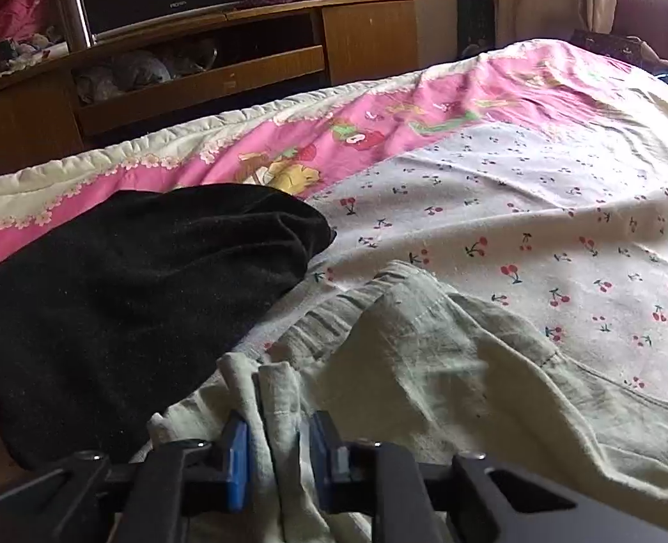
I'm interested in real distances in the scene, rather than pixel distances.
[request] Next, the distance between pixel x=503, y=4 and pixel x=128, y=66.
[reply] approximately 1778 mm
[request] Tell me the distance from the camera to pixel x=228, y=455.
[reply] approximately 93 mm
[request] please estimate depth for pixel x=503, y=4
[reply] approximately 1893 mm
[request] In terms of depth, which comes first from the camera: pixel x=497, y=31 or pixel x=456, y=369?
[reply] pixel x=456, y=369
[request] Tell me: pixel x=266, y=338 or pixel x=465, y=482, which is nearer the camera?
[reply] pixel x=465, y=482
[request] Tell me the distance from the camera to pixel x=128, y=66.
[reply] approximately 938 mm
